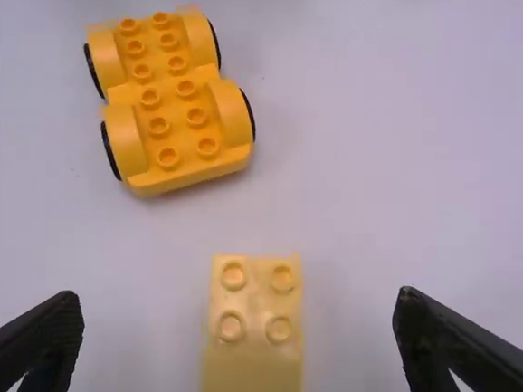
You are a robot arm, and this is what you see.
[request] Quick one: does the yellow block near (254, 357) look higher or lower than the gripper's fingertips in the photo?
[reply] The yellow block near (254, 357) is lower in the photo.
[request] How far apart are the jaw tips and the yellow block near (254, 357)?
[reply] Estimated at 24 mm.
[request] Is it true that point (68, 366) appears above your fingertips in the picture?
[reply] No.
